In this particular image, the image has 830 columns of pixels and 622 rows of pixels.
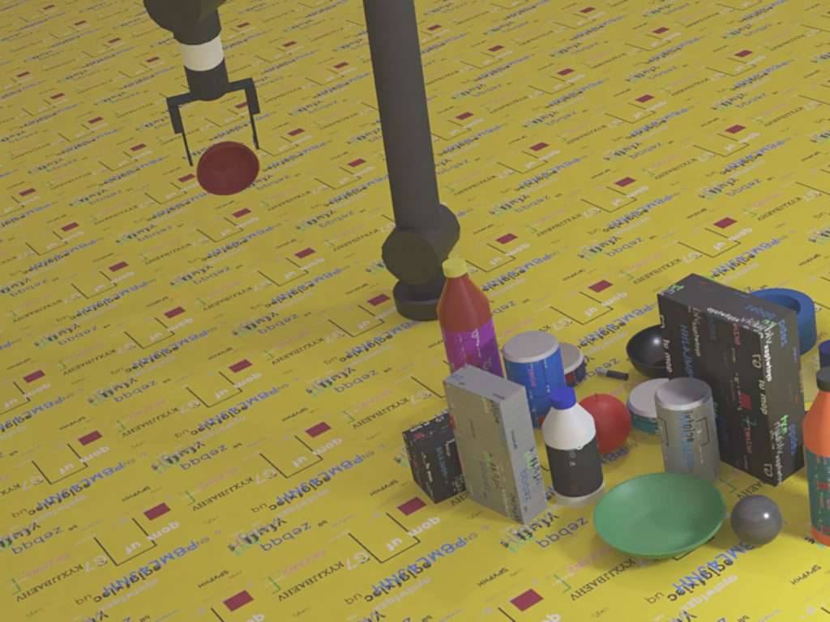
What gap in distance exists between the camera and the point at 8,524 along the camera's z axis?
204.0cm

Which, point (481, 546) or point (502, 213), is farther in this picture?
point (502, 213)

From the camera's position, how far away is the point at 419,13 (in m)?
3.538

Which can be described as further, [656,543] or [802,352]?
[802,352]

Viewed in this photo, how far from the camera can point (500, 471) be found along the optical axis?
180.2 centimetres

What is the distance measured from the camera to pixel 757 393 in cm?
173.6

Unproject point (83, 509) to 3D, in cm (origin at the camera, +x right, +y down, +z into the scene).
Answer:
(-43.8, 26.2, 203.6)

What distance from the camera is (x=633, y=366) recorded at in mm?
2021

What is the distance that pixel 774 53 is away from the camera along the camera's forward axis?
2.914 meters

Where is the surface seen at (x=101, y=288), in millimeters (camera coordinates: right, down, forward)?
(-531, -38, 2607)

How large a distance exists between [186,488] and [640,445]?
23.57 inches

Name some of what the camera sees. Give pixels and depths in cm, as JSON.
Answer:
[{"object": "bottle", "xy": [467, 322], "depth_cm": 198.3}, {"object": "battery", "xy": [612, 374], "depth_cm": 205.0}]

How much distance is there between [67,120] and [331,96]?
0.624m

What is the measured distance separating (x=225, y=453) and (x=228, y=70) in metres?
1.560

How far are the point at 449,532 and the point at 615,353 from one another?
16.30 inches

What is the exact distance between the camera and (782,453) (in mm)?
1777

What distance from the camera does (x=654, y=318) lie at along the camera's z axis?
2168 millimetres

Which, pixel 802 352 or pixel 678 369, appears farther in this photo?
pixel 802 352
